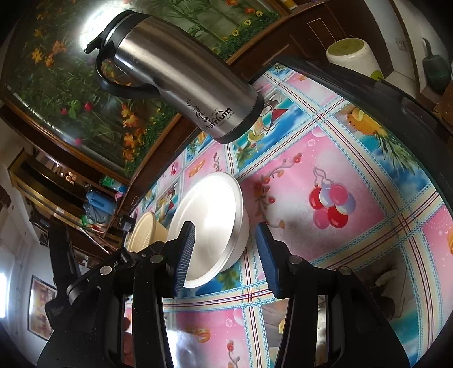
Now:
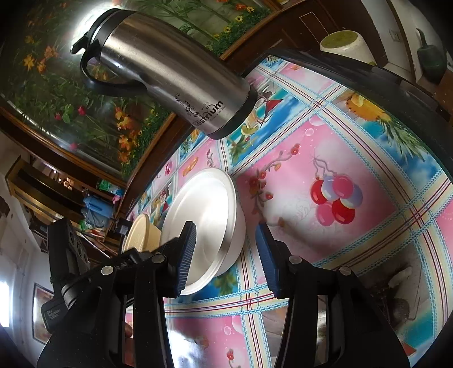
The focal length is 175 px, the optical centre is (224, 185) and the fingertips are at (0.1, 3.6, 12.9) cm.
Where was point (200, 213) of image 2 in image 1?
[205, 214]
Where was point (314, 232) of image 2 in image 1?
[311, 234]
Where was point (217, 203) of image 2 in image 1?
[223, 205]
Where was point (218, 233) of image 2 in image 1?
[225, 232]
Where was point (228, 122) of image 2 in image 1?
[236, 128]
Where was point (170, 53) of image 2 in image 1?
[183, 59]
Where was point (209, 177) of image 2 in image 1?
[217, 181]
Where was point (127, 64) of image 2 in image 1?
[141, 67]
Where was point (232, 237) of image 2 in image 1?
[237, 236]
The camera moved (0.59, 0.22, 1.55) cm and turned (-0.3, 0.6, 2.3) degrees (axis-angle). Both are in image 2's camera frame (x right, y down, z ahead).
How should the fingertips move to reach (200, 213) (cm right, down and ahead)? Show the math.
Match in image 1: (205, 214)
Lens distortion: small
With the camera's turn undone = (205, 214) rotated by (0.3, -0.6, -2.3) degrees = (204, 214)
Shift in x = 204 - 200 = 4 px, too small to triangulate
Depth ~ 20.8 cm
Right of the camera = (x - centre x) * depth / focal length = (200 - 224) * 20.8 / 175 = -2.9 cm
Down from the camera = (y - centre y) * depth / focal length = (213 - 185) * 20.8 / 175 = 3.3 cm
From the fingertips = (right, down, depth) - fingertips = (-2.9, 3.3, 20.8) - (0.1, 3.6, 12.9) = (-3.0, -0.3, 7.9) cm
If I closed now, would that point be between the fingertips? no
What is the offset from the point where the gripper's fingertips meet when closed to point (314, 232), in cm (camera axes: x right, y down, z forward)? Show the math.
Match in image 1: (311, 234)
Lens distortion: too large to triangulate
Depth ~ 11.3 cm
Right of the camera ~ 6.6 cm
Down from the camera ~ 3.5 cm
From the fingertips = (right, down, depth) - fingertips = (6.6, 3.5, 11.3) - (0.1, 3.6, 12.9) = (6.5, -0.1, -1.6) cm
If I closed now, would that point be between the fingertips? no
